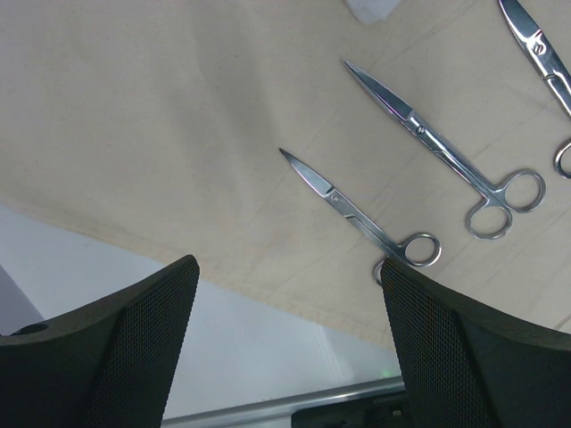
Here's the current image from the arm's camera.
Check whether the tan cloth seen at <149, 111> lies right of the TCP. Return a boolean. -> False
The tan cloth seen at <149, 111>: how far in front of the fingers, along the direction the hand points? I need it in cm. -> 9.5 centimetres.
